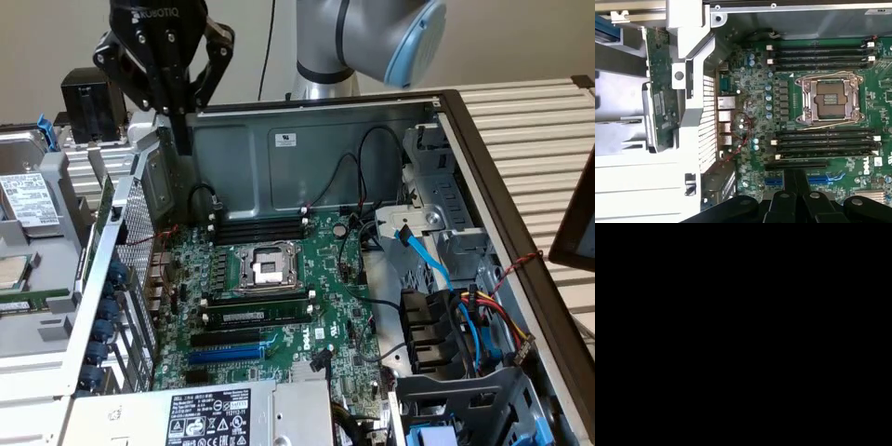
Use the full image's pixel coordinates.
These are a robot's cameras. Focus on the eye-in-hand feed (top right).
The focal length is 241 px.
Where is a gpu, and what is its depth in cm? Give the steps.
Location: (657, 90)
Edges: (658, 30), (668, 147)
Size in the image = sqrt((668 - 658)^2 + (147 - 30)^2) = 117 px
True size ≈ 15.7 cm
Distance = focal length * true size / size in the image = 241 * 15.7 / 117 = 32.3 cm
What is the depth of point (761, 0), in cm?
21.2
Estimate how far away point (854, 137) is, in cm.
35.2
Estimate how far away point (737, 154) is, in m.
0.356
